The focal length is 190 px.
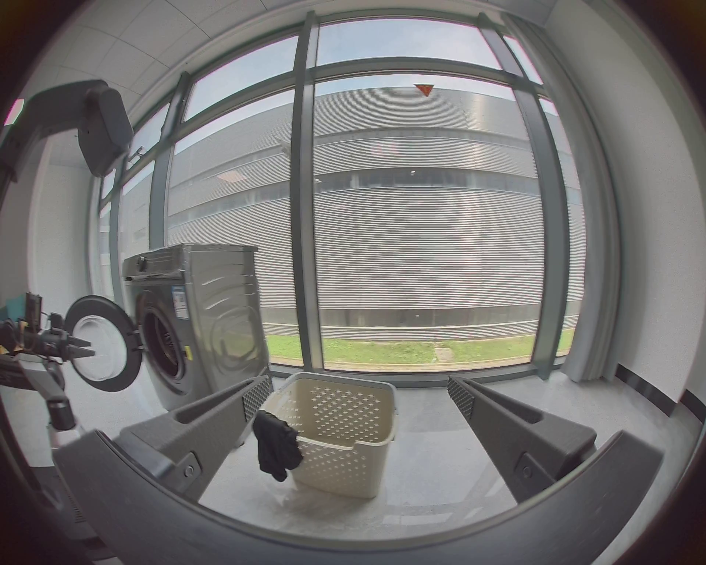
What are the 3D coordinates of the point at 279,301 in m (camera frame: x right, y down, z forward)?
(-0.454, 0.111, 1.132)

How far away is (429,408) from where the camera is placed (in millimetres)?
844

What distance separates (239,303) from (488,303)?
49.76 inches

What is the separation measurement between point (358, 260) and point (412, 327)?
480mm

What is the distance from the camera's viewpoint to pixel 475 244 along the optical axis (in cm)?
91.4

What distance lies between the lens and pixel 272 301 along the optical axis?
114.1 centimetres

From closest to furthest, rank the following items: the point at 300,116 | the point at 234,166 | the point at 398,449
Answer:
the point at 398,449
the point at 300,116
the point at 234,166

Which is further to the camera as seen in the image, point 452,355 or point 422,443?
point 452,355

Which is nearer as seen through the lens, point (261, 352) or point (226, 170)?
point (261, 352)

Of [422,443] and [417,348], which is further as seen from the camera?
[417,348]

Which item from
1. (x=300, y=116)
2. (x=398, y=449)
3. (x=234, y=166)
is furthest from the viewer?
(x=234, y=166)

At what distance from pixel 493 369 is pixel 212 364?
58.85 inches

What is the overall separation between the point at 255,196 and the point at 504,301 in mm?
1641

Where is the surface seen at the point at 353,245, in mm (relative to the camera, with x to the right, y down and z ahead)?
(-2, -196, 1003)

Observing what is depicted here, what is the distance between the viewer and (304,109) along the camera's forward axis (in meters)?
0.841

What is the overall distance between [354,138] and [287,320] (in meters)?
1.143

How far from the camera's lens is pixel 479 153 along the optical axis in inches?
32.39

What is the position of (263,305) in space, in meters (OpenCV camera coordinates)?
(-0.577, 0.142, 1.155)

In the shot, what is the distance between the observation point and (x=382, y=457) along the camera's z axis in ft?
1.205

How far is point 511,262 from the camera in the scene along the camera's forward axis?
35.43 inches

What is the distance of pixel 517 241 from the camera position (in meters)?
0.875

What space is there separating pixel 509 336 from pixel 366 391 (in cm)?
99.9

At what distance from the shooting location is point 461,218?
0.903 metres
